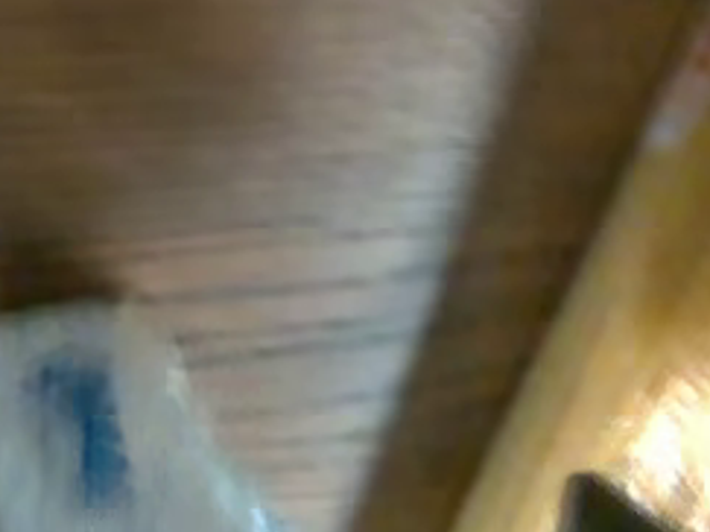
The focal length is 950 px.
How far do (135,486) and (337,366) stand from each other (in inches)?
2.08

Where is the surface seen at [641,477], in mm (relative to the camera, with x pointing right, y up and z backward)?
(35, -26, -122)

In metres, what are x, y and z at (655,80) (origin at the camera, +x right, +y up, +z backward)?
(0.039, 0.024, -0.126)

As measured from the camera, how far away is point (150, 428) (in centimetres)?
9.3

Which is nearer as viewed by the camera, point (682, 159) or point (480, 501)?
point (682, 159)

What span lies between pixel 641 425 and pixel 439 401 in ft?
0.105

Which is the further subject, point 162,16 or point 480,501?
point 480,501

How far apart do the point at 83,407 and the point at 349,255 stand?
45mm

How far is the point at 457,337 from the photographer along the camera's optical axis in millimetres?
138

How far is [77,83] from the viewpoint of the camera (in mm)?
106

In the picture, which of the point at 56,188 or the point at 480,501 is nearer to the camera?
the point at 56,188

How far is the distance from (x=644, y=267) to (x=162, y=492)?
6.5 cm

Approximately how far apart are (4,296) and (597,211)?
8.0 centimetres

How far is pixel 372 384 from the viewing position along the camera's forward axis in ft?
0.455

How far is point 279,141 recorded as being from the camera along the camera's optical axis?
0.382 ft

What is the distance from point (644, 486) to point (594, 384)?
1.3 cm

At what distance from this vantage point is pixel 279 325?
5.11 inches

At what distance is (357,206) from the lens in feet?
0.406

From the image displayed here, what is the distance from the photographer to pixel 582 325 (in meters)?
0.131

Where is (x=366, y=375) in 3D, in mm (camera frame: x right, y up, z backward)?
(1, -15, -138)

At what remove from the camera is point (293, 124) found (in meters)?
0.116
